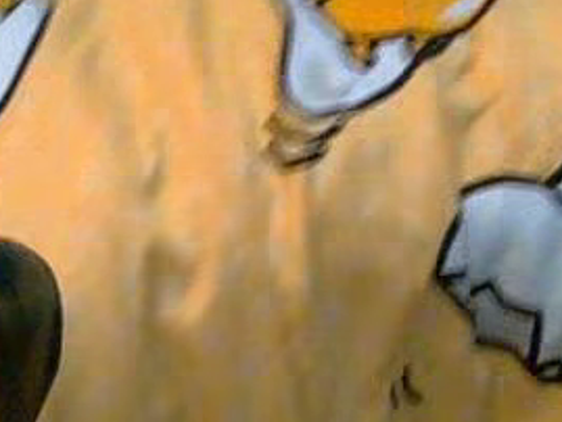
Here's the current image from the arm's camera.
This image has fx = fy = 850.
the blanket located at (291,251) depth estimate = 0.390 metres.
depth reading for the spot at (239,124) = 0.412 metres.
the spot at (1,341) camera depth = 0.084 metres.
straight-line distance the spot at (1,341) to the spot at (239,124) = 0.333 metres.
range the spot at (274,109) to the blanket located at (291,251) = 0.075 metres.
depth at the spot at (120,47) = 0.454 metres.
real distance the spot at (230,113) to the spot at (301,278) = 0.090 metres.
